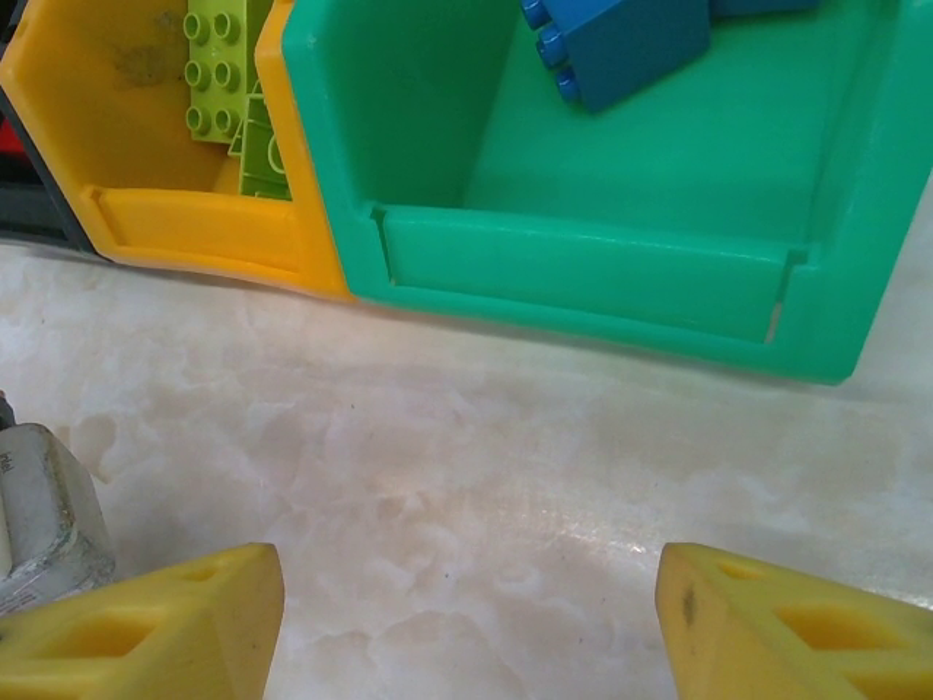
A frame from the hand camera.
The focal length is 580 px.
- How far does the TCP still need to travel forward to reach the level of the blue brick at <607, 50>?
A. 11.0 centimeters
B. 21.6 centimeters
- A
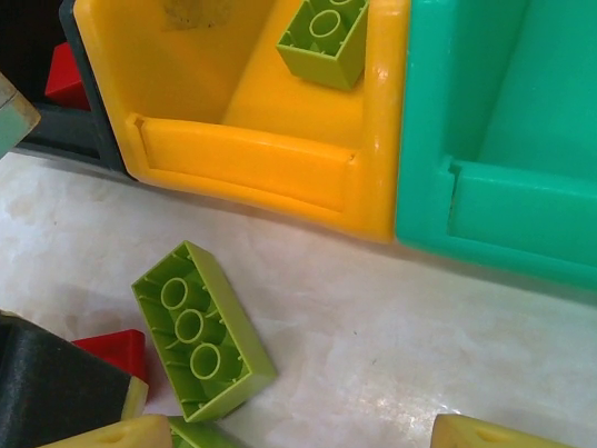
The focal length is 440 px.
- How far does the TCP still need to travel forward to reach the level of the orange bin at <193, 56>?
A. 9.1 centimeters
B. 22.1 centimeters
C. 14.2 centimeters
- C
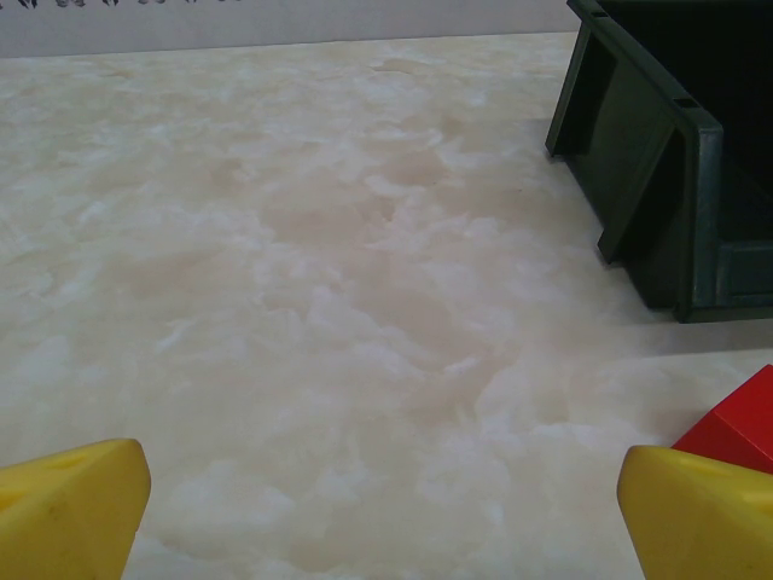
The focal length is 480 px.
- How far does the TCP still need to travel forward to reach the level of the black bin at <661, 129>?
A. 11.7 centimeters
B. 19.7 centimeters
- A
